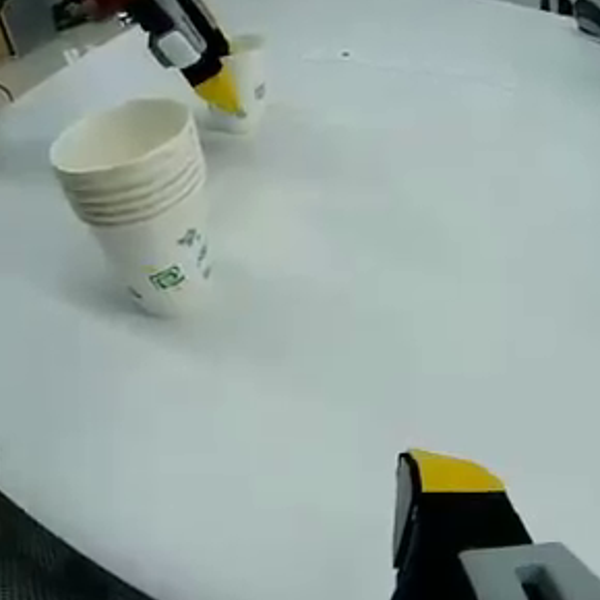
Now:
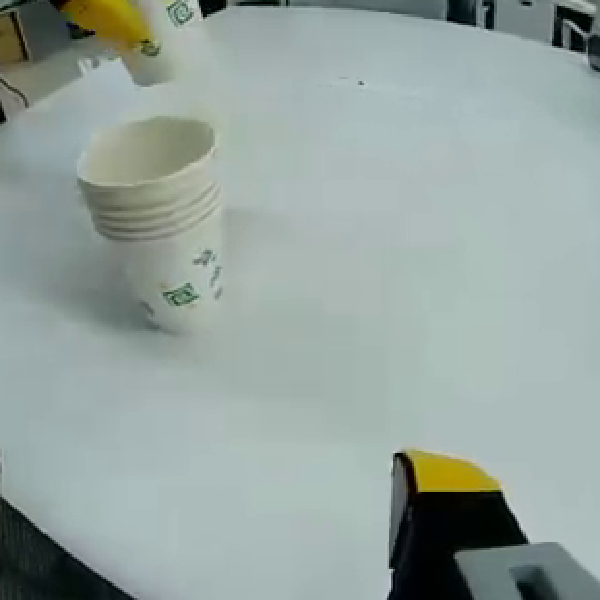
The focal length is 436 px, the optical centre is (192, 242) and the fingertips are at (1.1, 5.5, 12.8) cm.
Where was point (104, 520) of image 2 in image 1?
[106, 511]
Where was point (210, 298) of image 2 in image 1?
[198, 279]
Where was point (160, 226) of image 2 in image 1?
[139, 209]
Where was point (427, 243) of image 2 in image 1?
[421, 214]
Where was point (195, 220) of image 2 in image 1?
[174, 200]
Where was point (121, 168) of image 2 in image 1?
[95, 154]
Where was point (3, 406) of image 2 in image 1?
[0, 399]
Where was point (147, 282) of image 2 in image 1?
[133, 266]
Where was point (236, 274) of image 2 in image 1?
[227, 254]
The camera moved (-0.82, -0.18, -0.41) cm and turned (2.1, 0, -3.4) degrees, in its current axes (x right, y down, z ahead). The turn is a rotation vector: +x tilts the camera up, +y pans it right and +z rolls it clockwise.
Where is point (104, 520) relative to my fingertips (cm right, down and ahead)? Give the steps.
Match in image 1: (106, 511)
Lens distortion: too large to triangulate
Estimated depth ≈ 18.3 cm
Right of the camera ≈ -4.4 cm
Down from the camera ≈ 13.9 cm
Offset = (right, down, depth) - fingertips = (-4.4, 13.9, 18.3) - (1.1, 5.5, 12.8) = (-5.5, 8.4, 5.5) cm
Is that point where the fingertips would close? no
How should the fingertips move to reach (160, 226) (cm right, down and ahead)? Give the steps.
Match in image 1: (139, 209)
Lens distortion: small
Corrected for the turn = (139, 209) rotated by (-2.1, 0, 3.4) degrees = (141, 222)
Shift in x = 141 - 160 = -19 px
Pixels from centre = 141 - 192 = -51 px
Depth = (focal length * move right - pixels from centre * move ahead) / shift = (436 * (-0.82) - (-51) * (-0.41)) / (-19) = (-357.52 - 20.91) / (-19) = -378.43 / (-19) = 19.9 cm
Right of the camera = (x - centre x) * depth / focal length = (160 - 192) * 19.9 / 436 = -1.5 cm
Down from the camera = (y - centre y) * depth / focal length = (226 - 242) * 19.9 / 436 = -0.7 cm
Offset = (right, down, depth) - fingertips = (-1.5, -0.7, 19.9) - (1.1, 5.5, 12.8) = (-2.6, -6.2, 7.1) cm
Is that point where the fingertips would close? no
